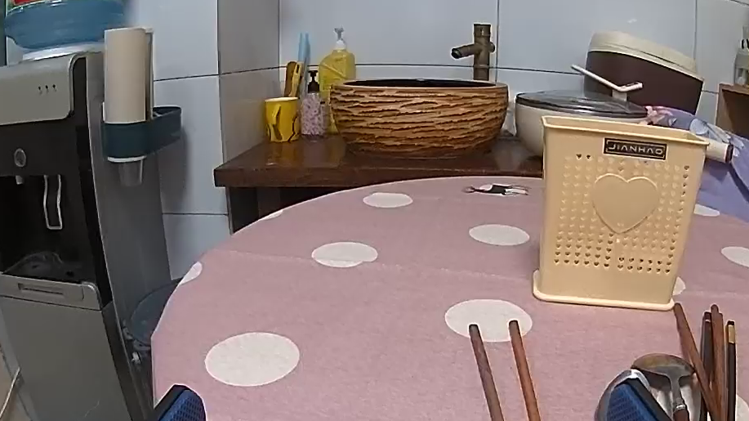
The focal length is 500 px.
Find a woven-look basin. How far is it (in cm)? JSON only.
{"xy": [433, 118], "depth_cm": 92.1}
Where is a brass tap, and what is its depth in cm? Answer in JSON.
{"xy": [479, 47], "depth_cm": 117.7}
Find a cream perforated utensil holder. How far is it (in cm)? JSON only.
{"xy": [619, 184], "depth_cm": 38.3}
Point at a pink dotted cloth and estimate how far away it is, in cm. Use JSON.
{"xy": [315, 335], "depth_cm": 38.3}
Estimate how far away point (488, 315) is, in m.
0.411
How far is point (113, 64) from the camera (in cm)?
71.3
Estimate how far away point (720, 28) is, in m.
1.189
